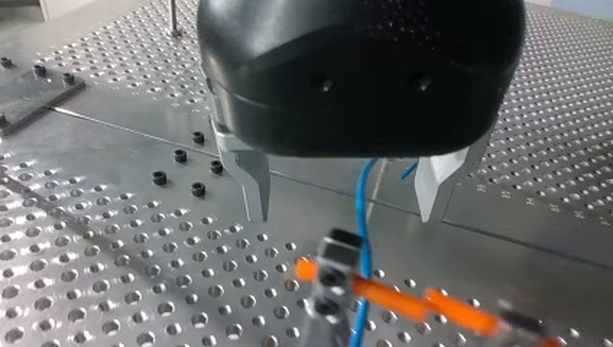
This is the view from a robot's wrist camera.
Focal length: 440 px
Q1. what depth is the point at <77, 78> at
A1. 0.411 meters

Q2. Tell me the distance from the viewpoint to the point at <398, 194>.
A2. 0.350 meters

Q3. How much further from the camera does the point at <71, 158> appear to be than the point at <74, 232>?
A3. 0.053 meters

